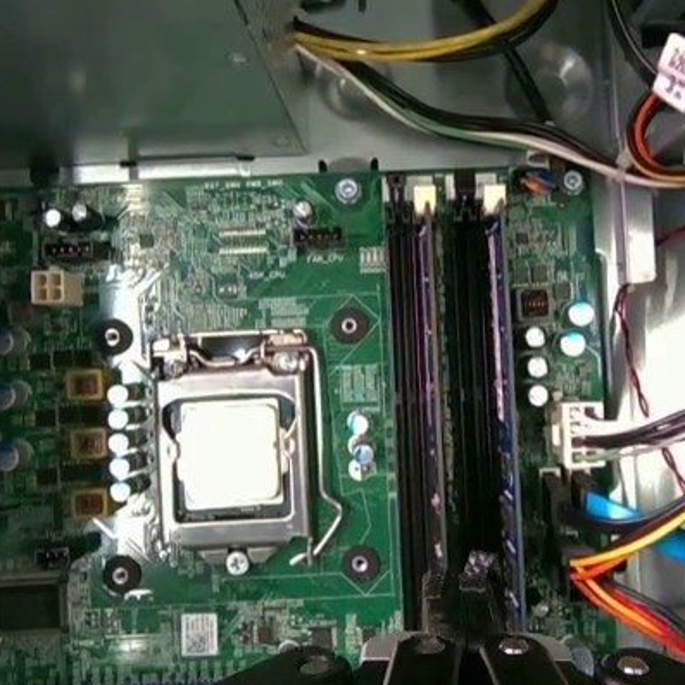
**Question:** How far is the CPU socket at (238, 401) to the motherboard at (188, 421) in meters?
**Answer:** 0.017 meters

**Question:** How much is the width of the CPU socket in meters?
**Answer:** 0.049 meters

